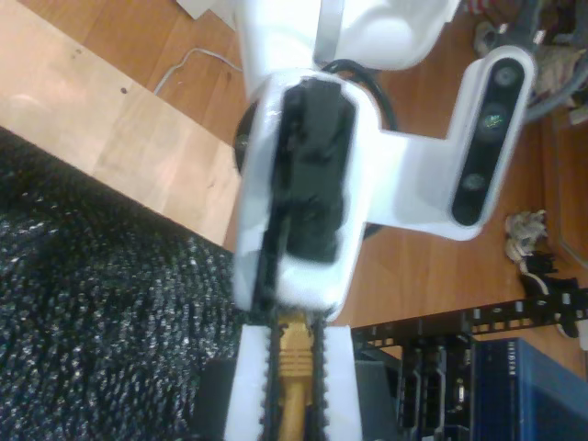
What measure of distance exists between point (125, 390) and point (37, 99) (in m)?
0.320

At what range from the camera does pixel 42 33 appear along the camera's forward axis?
617 mm

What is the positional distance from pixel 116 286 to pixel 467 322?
1.095 feet

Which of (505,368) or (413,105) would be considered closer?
(505,368)

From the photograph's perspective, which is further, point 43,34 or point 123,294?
point 43,34

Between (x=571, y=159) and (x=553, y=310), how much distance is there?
122.23 inches

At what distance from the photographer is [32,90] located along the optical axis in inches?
23.29

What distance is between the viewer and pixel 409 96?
2.650 metres

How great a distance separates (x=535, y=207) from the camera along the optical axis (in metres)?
3.265

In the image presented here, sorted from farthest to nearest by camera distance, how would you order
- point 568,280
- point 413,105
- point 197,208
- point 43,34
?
point 568,280
point 413,105
point 197,208
point 43,34

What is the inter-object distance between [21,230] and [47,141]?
17.1 cm

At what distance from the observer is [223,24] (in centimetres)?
208.8

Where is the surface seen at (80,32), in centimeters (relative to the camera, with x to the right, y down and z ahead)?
(-64.9, -54.8, 166.0)

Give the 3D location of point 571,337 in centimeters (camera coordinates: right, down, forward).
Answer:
(135.8, 59.6, 282.6)

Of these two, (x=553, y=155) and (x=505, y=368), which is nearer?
(x=505, y=368)

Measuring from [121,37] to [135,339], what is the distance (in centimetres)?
149.1

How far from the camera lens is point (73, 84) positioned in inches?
24.67

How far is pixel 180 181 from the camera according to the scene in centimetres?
69.2

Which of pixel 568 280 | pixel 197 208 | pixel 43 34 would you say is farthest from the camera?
pixel 568 280

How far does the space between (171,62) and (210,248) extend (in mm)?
1459

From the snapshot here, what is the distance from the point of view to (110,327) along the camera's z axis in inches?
19.06

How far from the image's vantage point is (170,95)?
184.8cm

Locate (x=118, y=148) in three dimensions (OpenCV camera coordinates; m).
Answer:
(-0.210, -0.081, 0.645)
